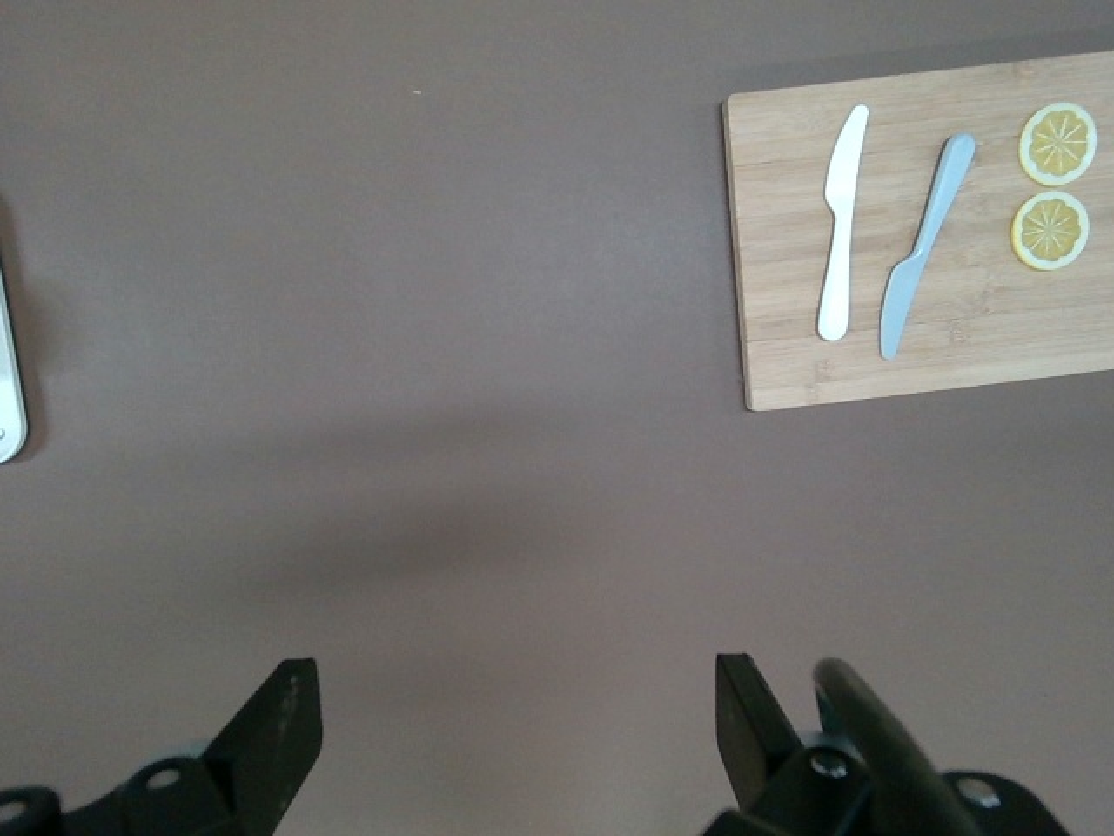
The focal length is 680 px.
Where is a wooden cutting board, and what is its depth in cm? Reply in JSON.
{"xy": [993, 321], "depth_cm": 52.5}
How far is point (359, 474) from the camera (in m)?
0.542
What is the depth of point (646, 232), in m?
0.522
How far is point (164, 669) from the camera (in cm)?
56.0
